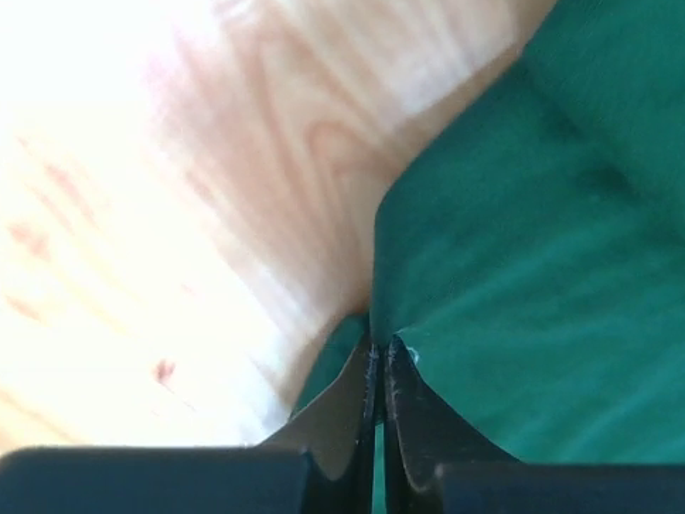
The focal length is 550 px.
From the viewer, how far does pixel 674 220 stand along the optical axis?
140 mm

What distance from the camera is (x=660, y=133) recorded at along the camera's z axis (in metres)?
0.125

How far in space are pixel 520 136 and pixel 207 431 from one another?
0.421 feet

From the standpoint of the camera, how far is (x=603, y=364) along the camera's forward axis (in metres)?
0.172

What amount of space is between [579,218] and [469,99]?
0.153ft

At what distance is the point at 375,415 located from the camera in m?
0.093

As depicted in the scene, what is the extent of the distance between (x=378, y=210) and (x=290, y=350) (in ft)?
0.167

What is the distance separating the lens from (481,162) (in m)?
0.127

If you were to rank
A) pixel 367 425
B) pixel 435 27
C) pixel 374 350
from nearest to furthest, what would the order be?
pixel 367 425 < pixel 435 27 < pixel 374 350

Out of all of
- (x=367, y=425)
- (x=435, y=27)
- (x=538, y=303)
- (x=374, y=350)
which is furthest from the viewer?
(x=538, y=303)

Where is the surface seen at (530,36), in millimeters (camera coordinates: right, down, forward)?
(39, -46, 112)

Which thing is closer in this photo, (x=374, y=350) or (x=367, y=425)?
(x=367, y=425)

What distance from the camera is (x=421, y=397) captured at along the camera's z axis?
3.88 inches

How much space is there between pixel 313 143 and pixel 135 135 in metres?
0.037

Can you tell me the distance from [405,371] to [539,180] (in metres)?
0.059

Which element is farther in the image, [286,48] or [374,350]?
[374,350]

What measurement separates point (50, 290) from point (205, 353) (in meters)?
0.042

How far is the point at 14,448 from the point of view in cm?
17.3

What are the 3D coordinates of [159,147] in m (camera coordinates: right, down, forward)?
(-0.039, -0.023, 0.120)

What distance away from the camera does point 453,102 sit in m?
0.120

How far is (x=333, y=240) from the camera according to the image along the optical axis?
5.43 inches

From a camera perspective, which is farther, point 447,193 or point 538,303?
point 538,303

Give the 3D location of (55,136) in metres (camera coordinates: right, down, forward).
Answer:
(-0.058, -0.024, 0.117)
